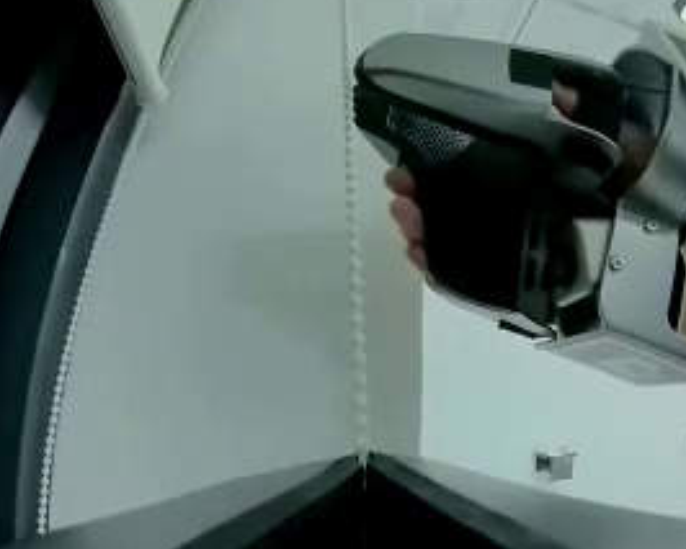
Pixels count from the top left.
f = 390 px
Measured from the camera, the closer of the surface at [522, 403] and the surface at [137, 114] is the surface at [137, 114].
From the viewpoint of this photo, the surface at [625, 289] is 11.8 centimetres away.
When the surface at [310, 161] and the surface at [403, 318] are compared by camera distance, the farther is the surface at [310, 161].
